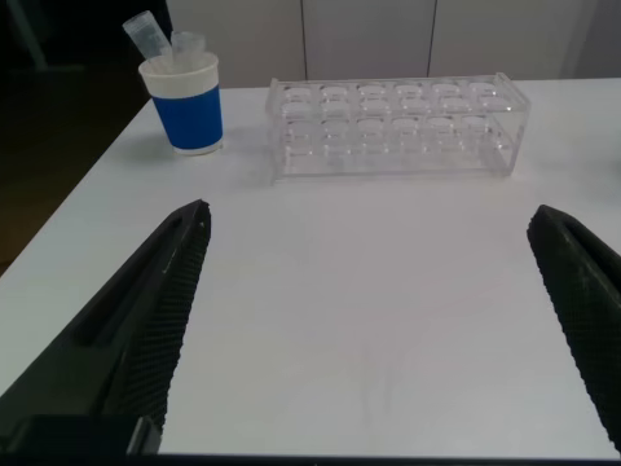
1. What's the as-the-crow-flies distance from the surface at (x=550, y=337) to the surface at (x=430, y=119), in cm? Return JSON.
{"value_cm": 21.5}
2. Tell me how far into the scene the surface at (x=430, y=119) sits, measured from the camera. Measure in cm. Return JSON.
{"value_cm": 38.3}
3. So how far is the surface at (x=271, y=253) from the surface at (x=370, y=306), in cm? Return JSON.
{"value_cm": 9.5}
